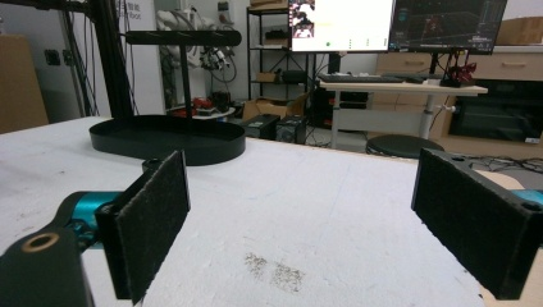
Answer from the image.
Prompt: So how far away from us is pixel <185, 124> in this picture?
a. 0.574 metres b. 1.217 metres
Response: a

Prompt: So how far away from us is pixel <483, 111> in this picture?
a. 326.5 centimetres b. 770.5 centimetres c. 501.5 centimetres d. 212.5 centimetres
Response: d

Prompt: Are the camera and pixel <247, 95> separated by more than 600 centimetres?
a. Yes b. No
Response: b

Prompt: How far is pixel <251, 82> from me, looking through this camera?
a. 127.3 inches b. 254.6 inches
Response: a

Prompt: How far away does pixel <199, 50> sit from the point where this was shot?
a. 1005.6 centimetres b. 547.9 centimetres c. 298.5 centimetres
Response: c

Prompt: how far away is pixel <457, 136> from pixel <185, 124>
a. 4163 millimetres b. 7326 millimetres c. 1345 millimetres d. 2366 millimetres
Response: d

